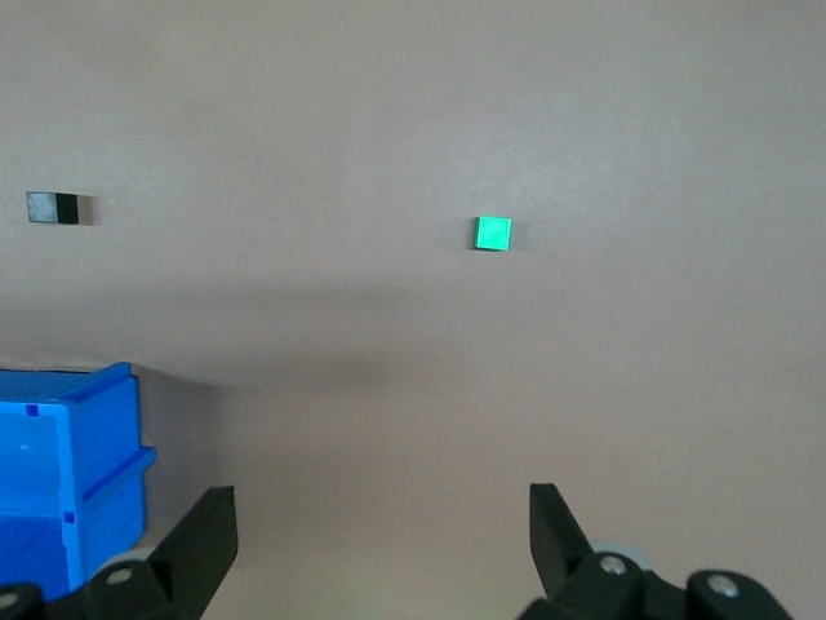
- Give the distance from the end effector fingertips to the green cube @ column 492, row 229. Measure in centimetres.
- About 44.3 centimetres from the green cube @ column 492, row 229.
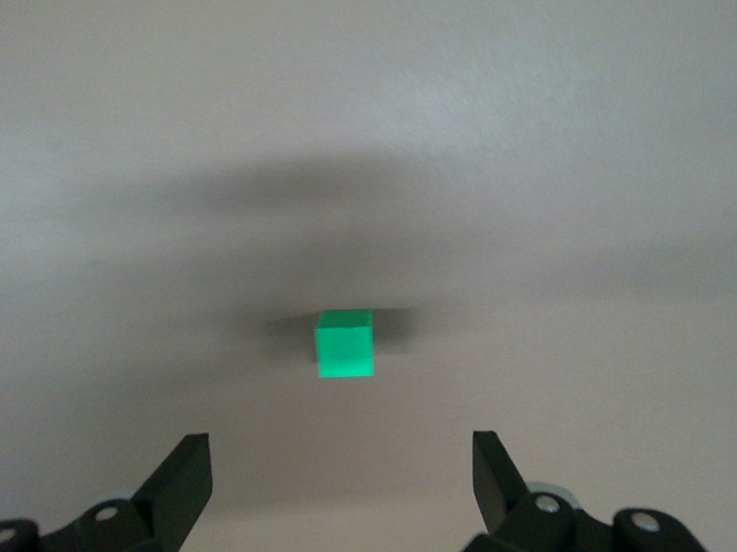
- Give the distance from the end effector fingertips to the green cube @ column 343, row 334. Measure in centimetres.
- About 13.2 centimetres from the green cube @ column 343, row 334.
